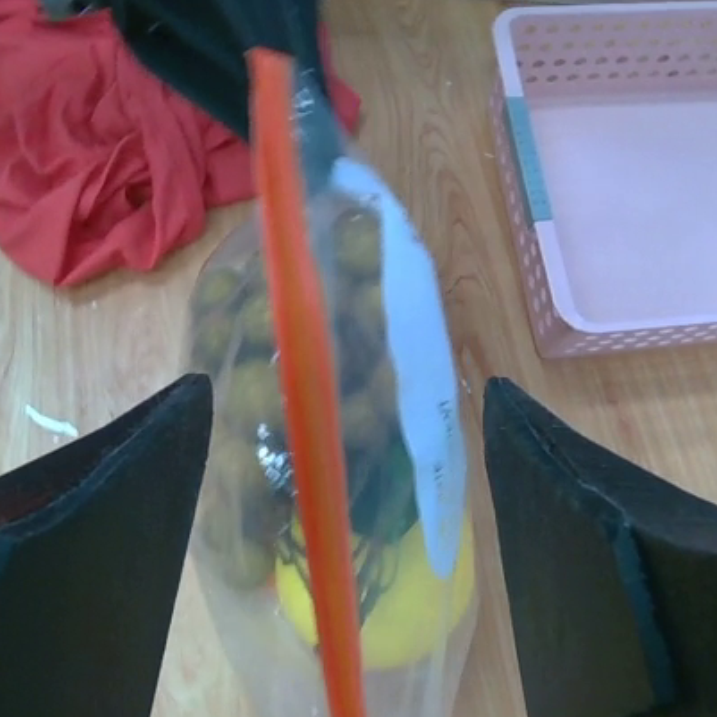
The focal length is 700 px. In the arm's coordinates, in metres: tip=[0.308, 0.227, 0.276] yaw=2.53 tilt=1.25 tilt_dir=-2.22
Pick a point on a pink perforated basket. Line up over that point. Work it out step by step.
Pink perforated basket: pixel (624, 102)
Where the gripper would land: (339, 411)
Error right in the image ≈ 0.219 m
Error up in the image ≈ 0.287 m
Image right, in the arm's axes = (cos(yaw), sin(yaw)) = (cos(2.53), sin(2.53)) = (-0.819, 0.574)
Image up, in the arm's axes = (-sin(yaw), cos(yaw)) = (-0.574, -0.819)
Move = error right * image right + error up * image up = 0.219 * (-0.819, 0.574) + 0.287 * (-0.574, -0.819) = (-0.344, -0.109) m
Goal = tip + move = (0.308, 0.227) + (-0.344, -0.109) = (-0.036, 0.118) m
Distance to move = sqrt((-0.344)^2 + (-0.109)^2) = 0.361 m
Lined up to begin with (within 0.02 m)? 0.361 >= 0.02, so no
